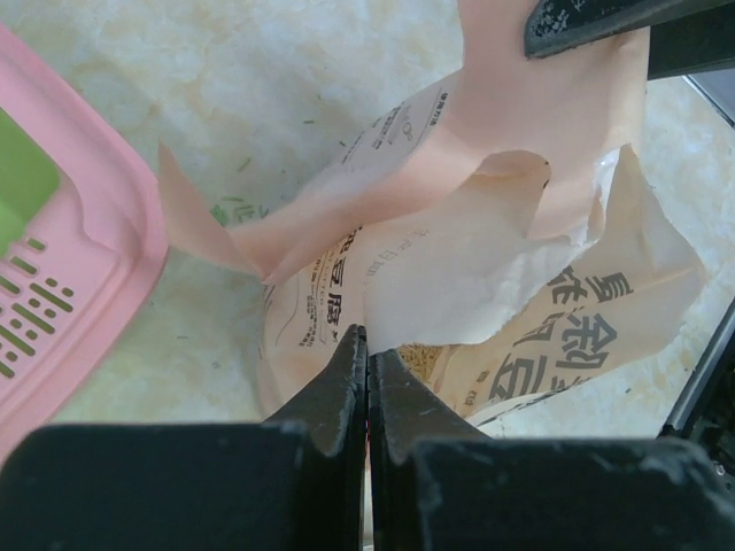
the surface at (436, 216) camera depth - 6.7in
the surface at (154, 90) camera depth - 14.8in
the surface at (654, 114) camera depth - 19.6in
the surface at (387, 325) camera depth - 5.4in
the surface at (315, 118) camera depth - 16.0in
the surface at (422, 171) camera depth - 6.9in
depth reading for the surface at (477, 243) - 6.1in
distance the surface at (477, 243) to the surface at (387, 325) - 1.6in
